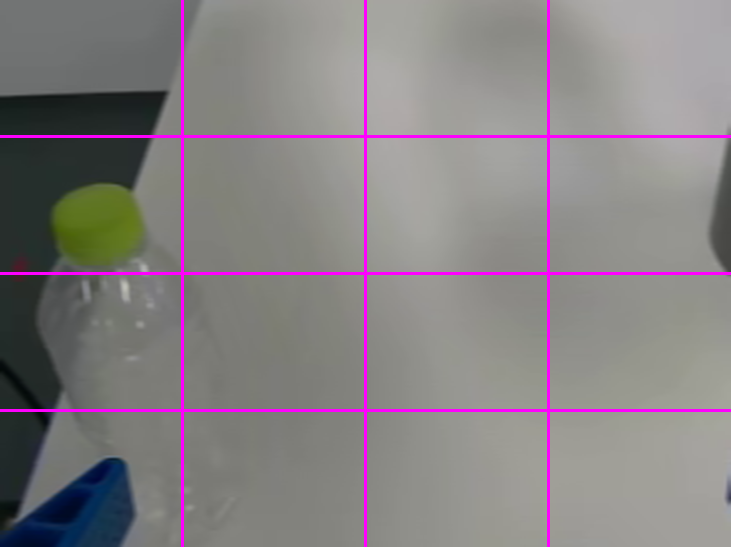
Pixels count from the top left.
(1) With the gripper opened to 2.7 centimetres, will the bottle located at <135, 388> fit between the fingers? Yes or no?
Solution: No
